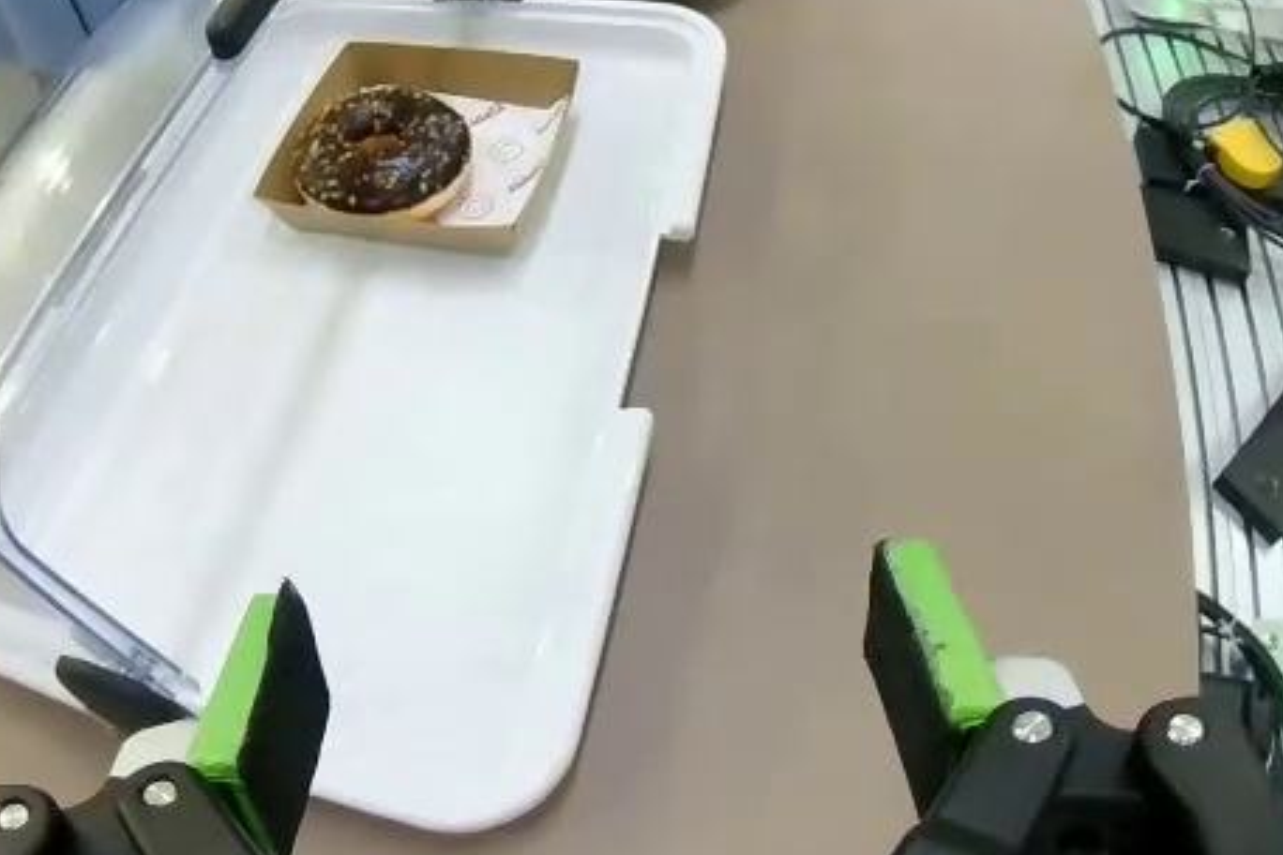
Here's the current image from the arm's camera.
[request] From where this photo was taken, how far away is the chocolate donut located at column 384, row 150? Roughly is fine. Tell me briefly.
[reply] The chocolate donut located at column 384, row 150 lies at roughly 20 in from the camera.
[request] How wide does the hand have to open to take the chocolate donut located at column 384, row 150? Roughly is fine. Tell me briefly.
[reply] The true width of the chocolate donut located at column 384, row 150 is 4 in.
